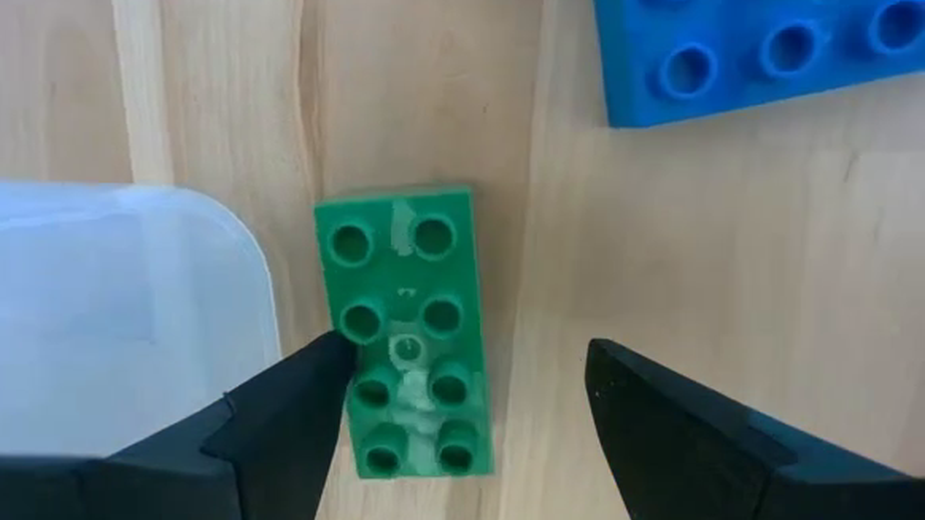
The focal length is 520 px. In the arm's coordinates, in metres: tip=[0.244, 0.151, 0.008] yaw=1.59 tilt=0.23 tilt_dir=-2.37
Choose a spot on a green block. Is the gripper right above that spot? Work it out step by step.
Green block: at (404, 353)
Spot straight below the gripper: (468, 360)
Gap right in the image ≈ -0.014 m
Gap up in the image ≈ 0.001 m
Image right, in the arm's axes = (cos(yaw), sin(yaw)) = (cos(1.59), sin(1.59)) = (-0.019, 1.000)
Image up, in the arm's axes = (-sin(yaw), cos(yaw)) = (-1.000, -0.019)
Move = gap right × image right + gap up × image up = -0.014 × (-0.019, 1.000) + 0.001 × (-1.000, -0.019) = (-0.001, -0.014) m
New position = tip + move = (0.244, 0.151) + (-0.001, -0.014) = (0.243, 0.137) m
Distance to move = √((-0.001)² + (-0.014)²) = 0.014 m
Lined up (within 0.02 m)? 0.014 < 0.02, so yes
